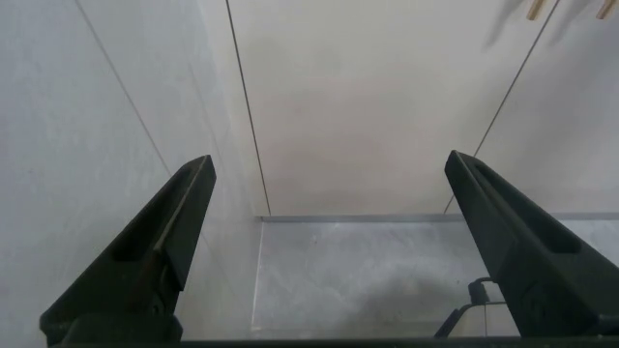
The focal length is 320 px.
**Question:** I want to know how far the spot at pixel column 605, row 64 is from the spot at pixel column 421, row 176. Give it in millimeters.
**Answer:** about 304 mm

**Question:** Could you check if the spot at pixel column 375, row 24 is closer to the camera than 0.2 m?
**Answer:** no

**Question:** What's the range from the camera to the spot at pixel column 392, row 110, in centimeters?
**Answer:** about 48.0 cm

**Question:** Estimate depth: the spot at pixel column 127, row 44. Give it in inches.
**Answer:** about 8.1 in

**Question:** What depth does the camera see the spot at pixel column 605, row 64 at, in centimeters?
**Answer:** about 43.1 cm

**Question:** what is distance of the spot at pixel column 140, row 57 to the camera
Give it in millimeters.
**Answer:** about 222 mm

